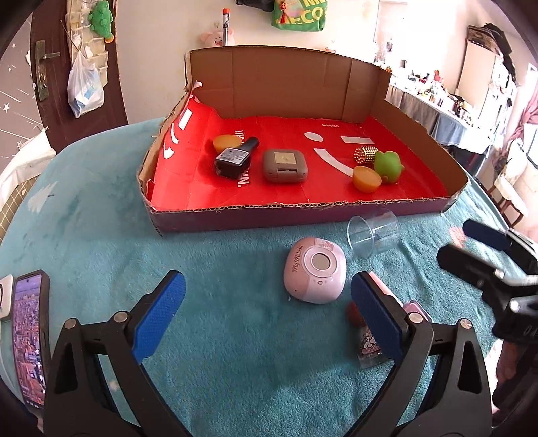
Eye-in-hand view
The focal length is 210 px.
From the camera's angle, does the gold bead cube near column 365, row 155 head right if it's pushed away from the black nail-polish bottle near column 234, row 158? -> yes
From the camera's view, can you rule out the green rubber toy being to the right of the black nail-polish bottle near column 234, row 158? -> no
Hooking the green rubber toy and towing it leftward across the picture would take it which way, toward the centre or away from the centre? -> toward the centre
